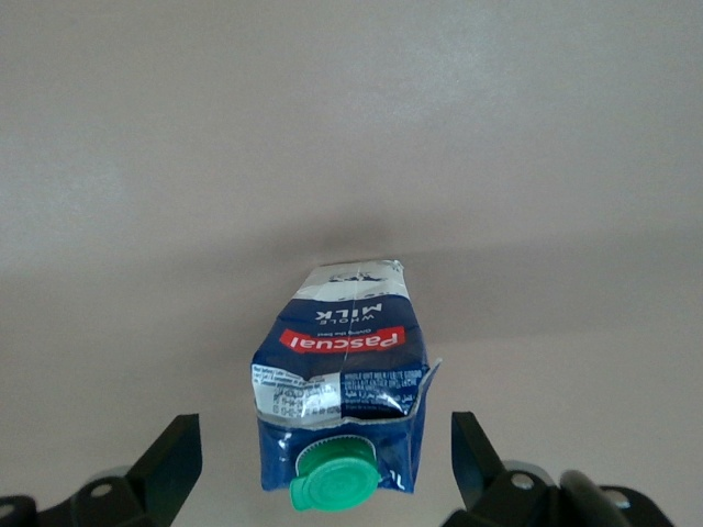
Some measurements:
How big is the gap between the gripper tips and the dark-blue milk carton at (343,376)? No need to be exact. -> about 2 cm
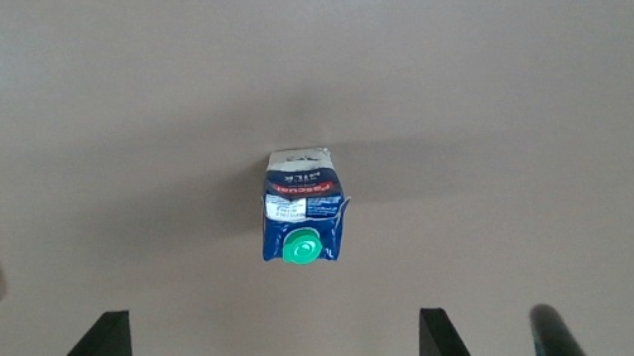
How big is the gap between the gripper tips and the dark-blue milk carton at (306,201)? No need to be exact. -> about 26 cm
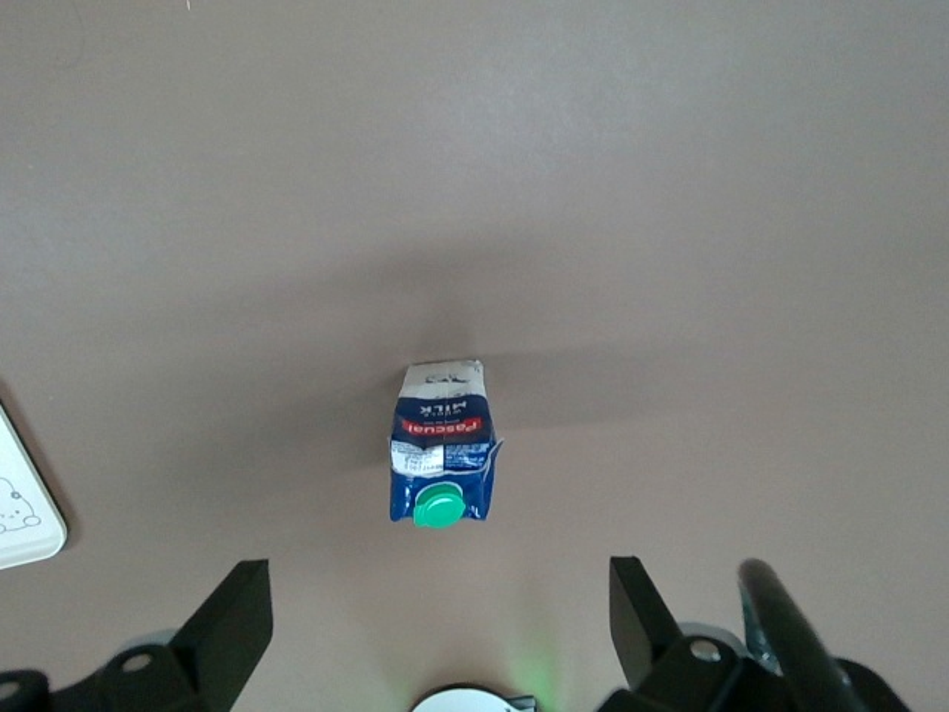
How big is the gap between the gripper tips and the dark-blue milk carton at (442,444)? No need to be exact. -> about 22 cm
